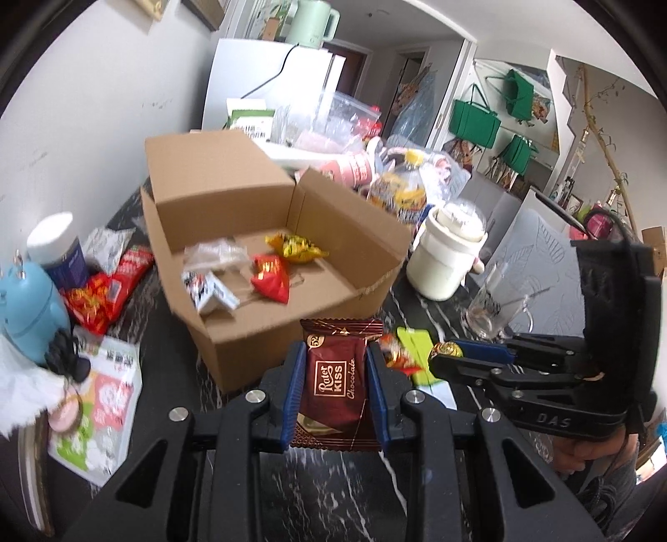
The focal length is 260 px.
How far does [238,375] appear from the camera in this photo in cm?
19.9

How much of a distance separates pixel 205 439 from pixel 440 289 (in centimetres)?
39.3

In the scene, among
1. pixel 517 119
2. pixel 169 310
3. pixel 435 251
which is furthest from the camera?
pixel 517 119

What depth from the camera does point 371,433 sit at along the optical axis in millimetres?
98

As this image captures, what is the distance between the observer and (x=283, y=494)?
153 millimetres

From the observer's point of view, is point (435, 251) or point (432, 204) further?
point (432, 204)

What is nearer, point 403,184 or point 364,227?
point 364,227

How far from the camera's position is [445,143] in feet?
5.698

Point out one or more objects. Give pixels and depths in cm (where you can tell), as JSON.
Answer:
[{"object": "dark red chocolate bar", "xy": [336, 377], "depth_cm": 10.8}, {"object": "lollipop", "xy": [445, 348], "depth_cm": 17.0}, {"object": "blue bottle", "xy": [29, 309]}, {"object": "red packet", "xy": [271, 282], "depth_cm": 30.8}, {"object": "glass mug", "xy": [494, 304]}, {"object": "open cardboard box", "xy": [234, 196], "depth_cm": 34.4}]

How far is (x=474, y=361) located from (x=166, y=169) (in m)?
0.449

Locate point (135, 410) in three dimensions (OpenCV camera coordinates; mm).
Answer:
(-179, 116, 160)

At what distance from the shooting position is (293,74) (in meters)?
0.734

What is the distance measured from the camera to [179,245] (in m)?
0.323

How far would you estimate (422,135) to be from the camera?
179.0 cm

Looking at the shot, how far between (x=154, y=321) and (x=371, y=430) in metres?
0.262

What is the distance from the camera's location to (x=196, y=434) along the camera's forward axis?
0.062 metres

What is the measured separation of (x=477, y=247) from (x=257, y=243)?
33.3 centimetres

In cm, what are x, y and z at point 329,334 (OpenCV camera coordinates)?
(-0.1, 2.6, 12.5)
